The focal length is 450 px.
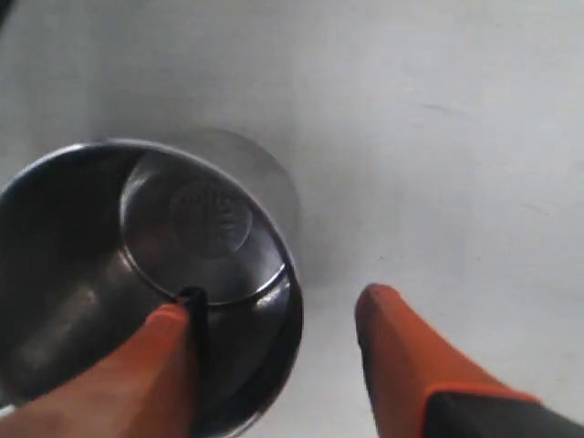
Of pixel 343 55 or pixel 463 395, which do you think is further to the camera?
pixel 343 55

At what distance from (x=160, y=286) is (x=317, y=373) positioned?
0.078m

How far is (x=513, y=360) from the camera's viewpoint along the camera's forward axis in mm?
191

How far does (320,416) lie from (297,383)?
0.061ft

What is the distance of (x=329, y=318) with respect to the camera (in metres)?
0.193

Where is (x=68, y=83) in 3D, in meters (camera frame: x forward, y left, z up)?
(0.183, 0.089, 0.047)

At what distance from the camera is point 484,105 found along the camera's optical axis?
6.81 inches

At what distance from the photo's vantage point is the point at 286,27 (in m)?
0.174

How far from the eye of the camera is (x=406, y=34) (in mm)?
171

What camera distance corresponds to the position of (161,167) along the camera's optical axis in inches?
7.01

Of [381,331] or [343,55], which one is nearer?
[381,331]

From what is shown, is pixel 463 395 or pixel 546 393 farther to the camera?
pixel 546 393

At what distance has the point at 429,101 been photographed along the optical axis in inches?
6.86

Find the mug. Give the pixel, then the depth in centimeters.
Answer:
[100, 273], 16.9 centimeters

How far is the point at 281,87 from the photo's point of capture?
6.98 inches

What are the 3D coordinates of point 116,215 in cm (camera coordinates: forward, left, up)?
(17.8, 6.9, -0.6)

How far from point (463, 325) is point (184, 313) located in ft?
0.445

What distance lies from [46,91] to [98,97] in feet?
0.071
